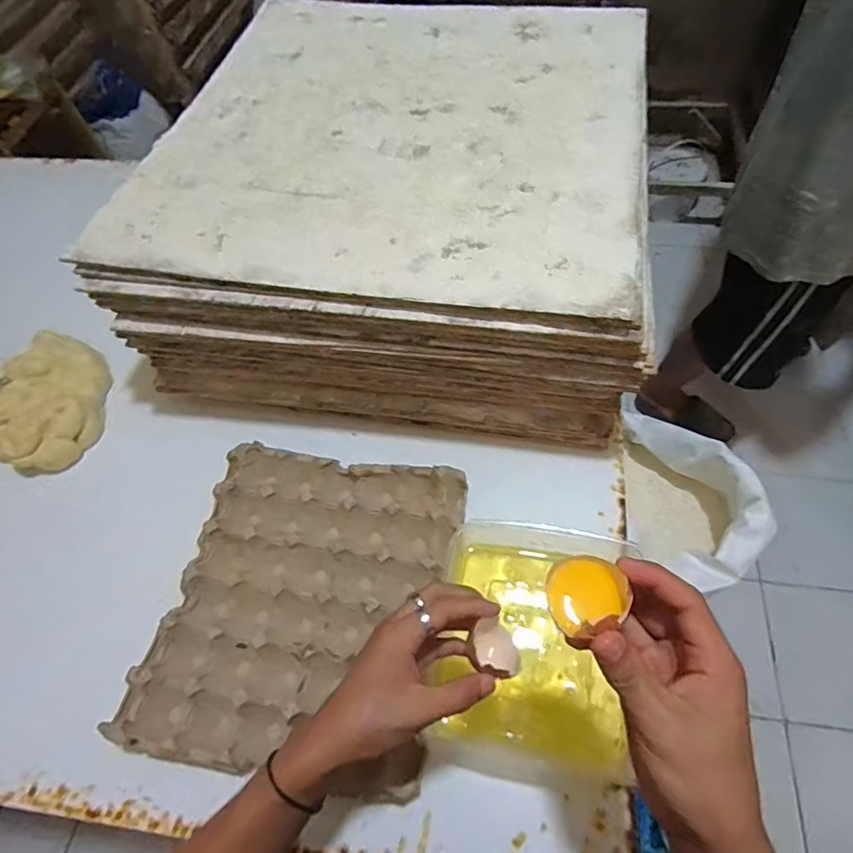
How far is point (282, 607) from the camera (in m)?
0.538
